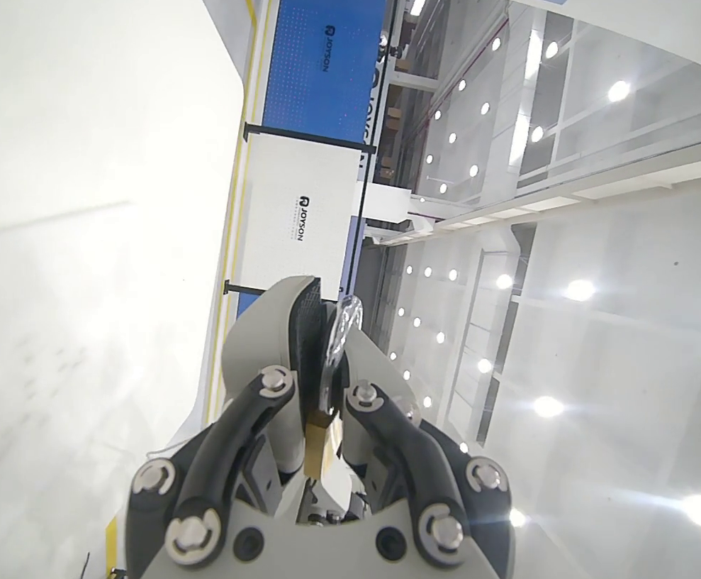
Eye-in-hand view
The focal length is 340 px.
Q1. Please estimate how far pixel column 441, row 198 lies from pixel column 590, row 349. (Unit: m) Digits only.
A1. 3.30

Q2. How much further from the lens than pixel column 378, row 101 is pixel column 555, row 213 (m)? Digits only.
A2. 1.16

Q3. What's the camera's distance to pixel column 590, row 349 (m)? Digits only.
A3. 3.56

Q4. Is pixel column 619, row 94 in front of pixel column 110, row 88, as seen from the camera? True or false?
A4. False.

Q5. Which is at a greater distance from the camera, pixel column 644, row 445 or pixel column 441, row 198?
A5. pixel column 441, row 198

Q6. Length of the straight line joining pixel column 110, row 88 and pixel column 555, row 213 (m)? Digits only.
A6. 4.75

